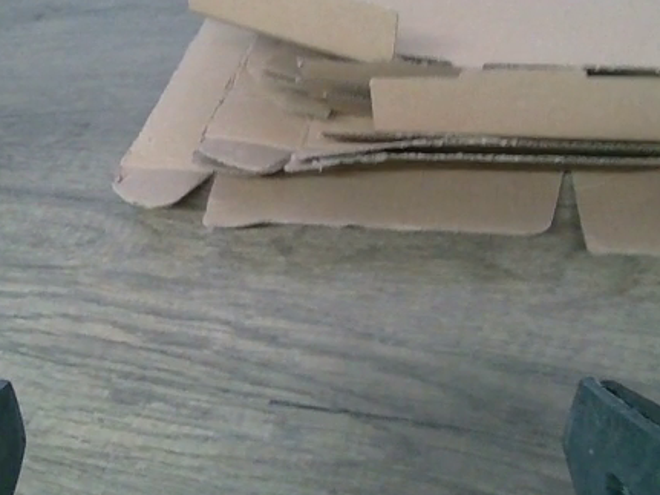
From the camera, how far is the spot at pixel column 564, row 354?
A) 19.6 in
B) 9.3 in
B) 9.3 in
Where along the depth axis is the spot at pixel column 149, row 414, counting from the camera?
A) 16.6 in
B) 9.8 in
B) 9.8 in
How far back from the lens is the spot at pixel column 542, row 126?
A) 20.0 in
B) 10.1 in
B) 10.1 in
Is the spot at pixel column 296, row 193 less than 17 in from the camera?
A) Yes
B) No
A) Yes
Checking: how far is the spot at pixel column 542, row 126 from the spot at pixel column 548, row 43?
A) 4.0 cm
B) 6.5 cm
A) 4.0 cm
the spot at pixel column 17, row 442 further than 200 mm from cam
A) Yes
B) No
B) No
